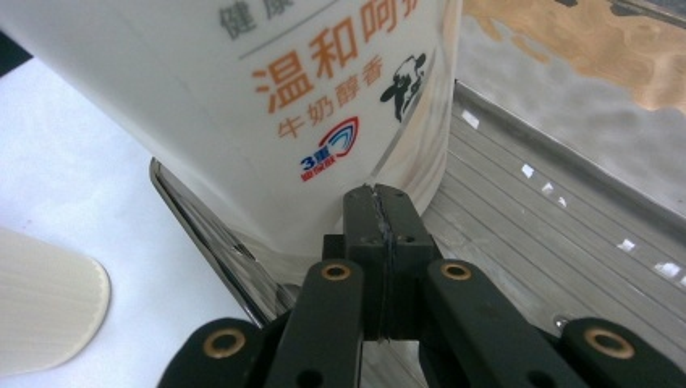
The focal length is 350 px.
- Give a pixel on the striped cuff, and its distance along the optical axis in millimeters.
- I can't find the striped cuff in this picture.
- Depth reading at point column 542, row 286? [millimeters] Roughly is fine. Answer in a sentence.
- The camera is 149 mm from point column 542, row 286.
- Does this frame include the tray? Yes or no?
- Yes
